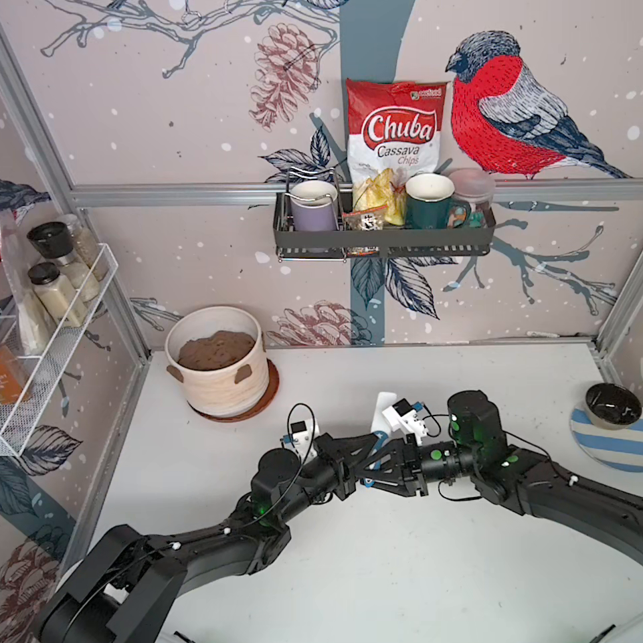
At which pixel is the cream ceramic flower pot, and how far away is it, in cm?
(217, 356), 106.8 cm
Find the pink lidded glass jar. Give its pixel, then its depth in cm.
(474, 186), 86.2 cm
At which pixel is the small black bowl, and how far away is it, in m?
(609, 405), 1.086 m
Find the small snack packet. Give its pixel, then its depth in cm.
(364, 220), 86.0 cm
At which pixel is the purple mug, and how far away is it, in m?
(314, 204), 0.818 m
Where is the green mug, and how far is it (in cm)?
(429, 197), 81.0 cm
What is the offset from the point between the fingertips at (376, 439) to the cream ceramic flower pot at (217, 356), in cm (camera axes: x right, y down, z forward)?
-33.4, -15.4, 26.1
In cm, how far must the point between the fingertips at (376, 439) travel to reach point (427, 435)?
9.0
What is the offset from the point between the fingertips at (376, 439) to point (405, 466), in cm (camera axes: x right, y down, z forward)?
3.6, 2.9, -10.1
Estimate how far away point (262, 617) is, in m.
0.84
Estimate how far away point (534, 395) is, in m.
1.13
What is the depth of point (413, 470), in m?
0.69
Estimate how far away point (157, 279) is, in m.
1.13
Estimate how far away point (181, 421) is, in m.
1.10
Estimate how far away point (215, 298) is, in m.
1.18
